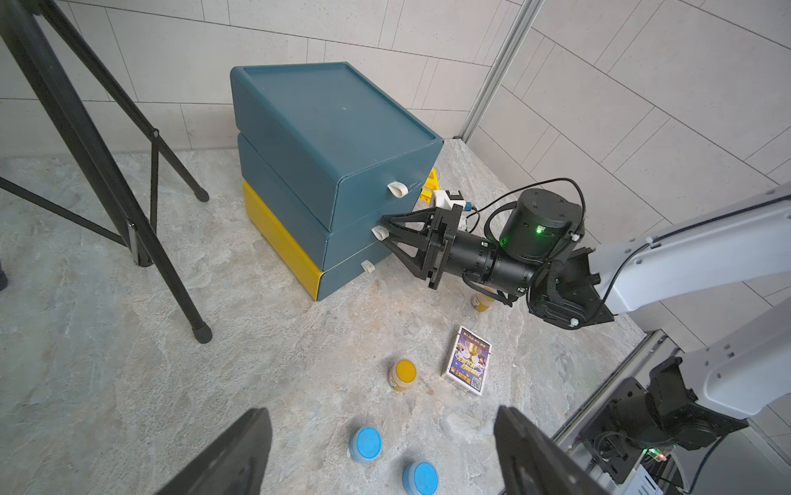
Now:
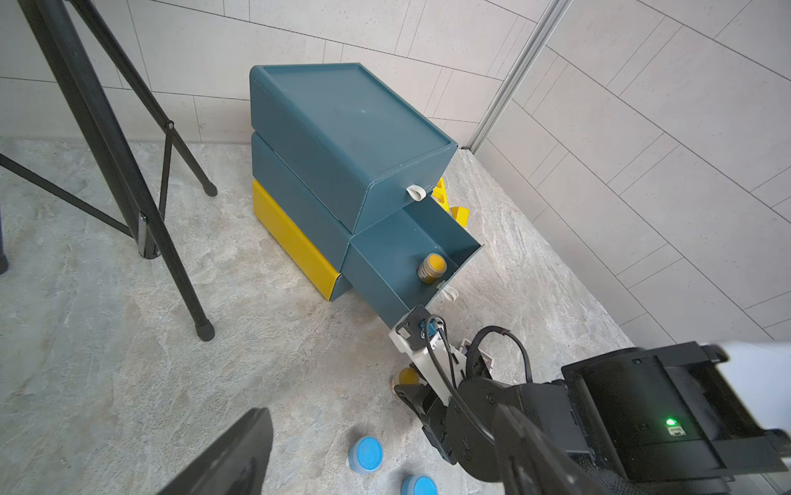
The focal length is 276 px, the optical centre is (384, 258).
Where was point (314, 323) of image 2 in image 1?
[311, 319]
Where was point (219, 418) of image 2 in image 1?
[220, 416]
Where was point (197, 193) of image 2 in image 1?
[189, 199]
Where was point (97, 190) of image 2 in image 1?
[90, 203]
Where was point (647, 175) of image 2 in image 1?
[640, 151]
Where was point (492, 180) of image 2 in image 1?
[486, 167]
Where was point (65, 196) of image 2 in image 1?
[57, 209]
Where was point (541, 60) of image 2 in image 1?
[528, 43]
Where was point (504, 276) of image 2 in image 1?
hidden
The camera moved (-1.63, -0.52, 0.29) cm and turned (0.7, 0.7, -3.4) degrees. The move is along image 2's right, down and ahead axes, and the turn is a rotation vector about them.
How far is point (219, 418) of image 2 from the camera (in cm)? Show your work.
In image 1: (220, 416)
Lens distortion: small, but non-square pixels can throw off triangulation
Depth by eye ~ 30.3 cm
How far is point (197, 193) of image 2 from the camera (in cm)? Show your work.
In image 1: (189, 199)
Lens distortion: small
Corrected for the turn = (189, 199) rotated by (-0.7, -0.7, 3.4) degrees = (188, 190)
Parallax in x = 188 - 197 = -9 px, too small to triangulate
Depth by eye ~ 45.0 cm
